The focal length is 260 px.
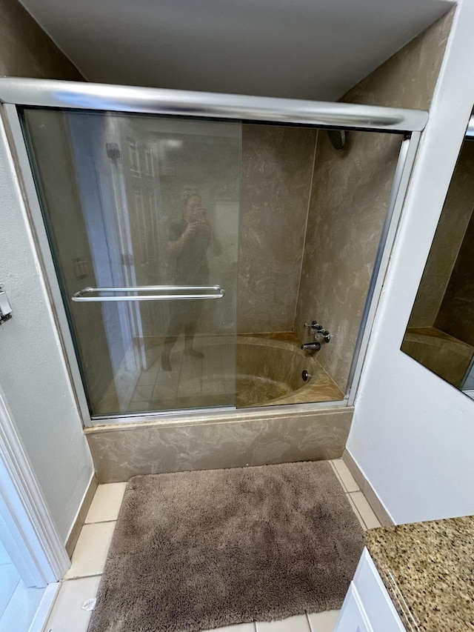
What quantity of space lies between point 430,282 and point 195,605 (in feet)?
4.83

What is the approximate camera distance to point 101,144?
112cm

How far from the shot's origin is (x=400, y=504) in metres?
1.12

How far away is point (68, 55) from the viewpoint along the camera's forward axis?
46.8 inches

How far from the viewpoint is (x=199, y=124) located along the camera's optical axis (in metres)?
1.09

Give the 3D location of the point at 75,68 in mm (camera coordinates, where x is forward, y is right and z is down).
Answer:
(1298, -795, -1221)

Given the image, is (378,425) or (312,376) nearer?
(378,425)

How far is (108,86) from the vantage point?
2.71 ft

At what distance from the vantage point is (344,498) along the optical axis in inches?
52.4

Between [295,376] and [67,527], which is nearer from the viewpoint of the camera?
[67,527]

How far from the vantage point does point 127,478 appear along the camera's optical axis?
1398 mm

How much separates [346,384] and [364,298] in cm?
50

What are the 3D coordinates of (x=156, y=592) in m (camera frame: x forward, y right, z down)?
(0.97, -0.30, 1.02)

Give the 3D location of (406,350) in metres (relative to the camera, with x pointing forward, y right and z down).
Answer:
(1.11, 0.72, 0.15)

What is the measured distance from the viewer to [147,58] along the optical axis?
4.01ft

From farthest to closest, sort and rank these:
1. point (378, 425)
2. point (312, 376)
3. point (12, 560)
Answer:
point (312, 376) > point (378, 425) > point (12, 560)

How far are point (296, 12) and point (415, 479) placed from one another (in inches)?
69.7

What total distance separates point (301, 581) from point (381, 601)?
2.58ft

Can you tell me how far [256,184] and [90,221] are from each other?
1259mm

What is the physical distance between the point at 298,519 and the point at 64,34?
2.29 metres

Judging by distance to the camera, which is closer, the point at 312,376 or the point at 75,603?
the point at 75,603

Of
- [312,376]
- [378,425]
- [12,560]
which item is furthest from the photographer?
[312,376]

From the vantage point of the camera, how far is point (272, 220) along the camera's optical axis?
2.10 m
